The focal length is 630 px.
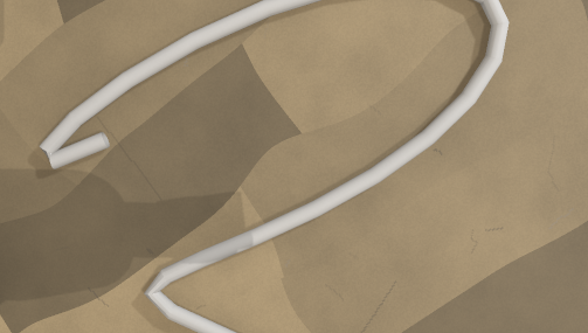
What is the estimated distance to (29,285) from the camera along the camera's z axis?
259 millimetres

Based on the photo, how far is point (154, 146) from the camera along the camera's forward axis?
0.842 ft

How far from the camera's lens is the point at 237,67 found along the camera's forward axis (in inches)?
10.06

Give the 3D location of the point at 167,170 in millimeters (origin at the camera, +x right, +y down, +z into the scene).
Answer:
(-52, 2, 257)

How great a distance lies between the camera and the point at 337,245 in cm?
25.9

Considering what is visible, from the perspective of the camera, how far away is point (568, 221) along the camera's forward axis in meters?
0.259

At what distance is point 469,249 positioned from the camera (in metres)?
0.259

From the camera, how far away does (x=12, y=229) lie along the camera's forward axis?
25.8 cm

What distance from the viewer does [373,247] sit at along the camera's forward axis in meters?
0.259

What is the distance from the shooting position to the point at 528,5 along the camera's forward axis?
25.5cm

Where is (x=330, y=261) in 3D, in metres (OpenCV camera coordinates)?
(0.015, 0.040, 0.259)

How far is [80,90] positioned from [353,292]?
140 mm

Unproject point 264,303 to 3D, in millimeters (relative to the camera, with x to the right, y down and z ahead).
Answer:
(-12, 58, 259)
